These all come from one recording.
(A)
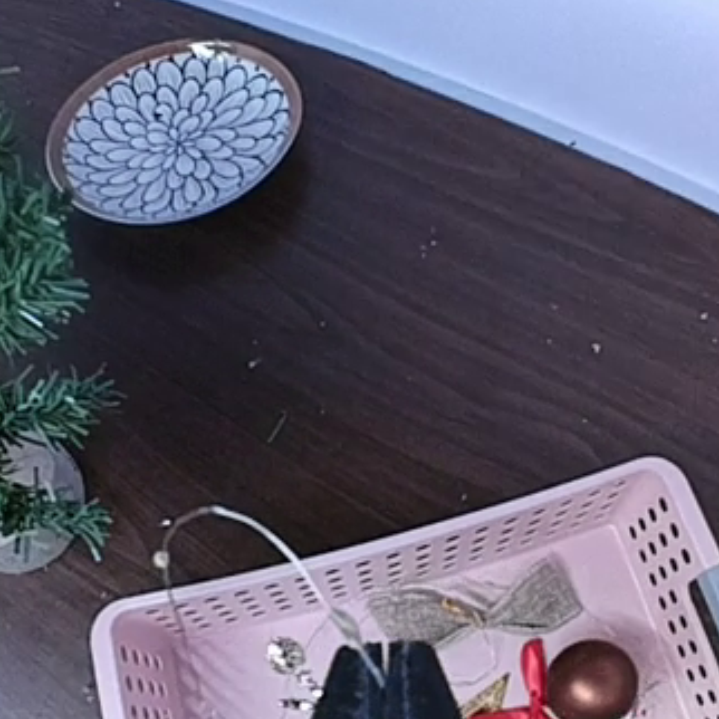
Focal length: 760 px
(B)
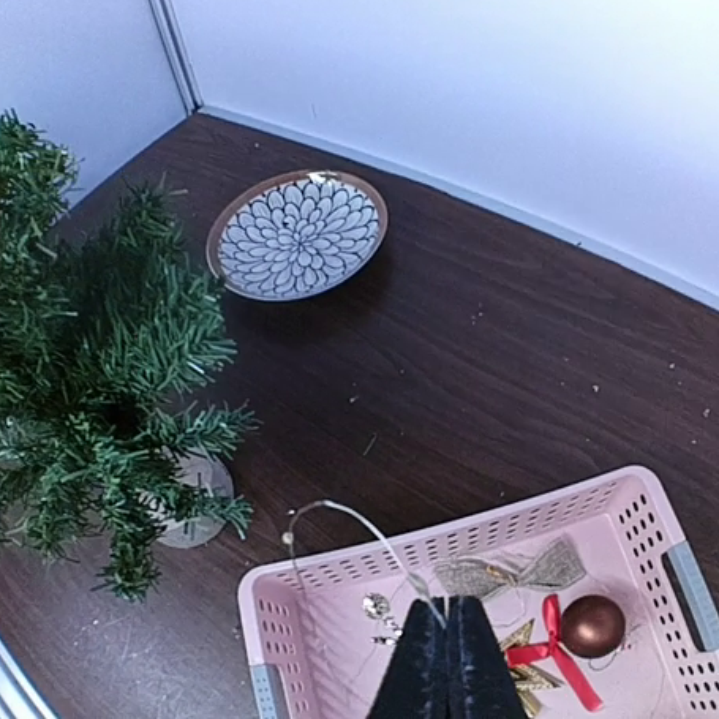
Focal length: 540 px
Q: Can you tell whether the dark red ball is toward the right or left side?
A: Right
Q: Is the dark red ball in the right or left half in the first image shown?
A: Right
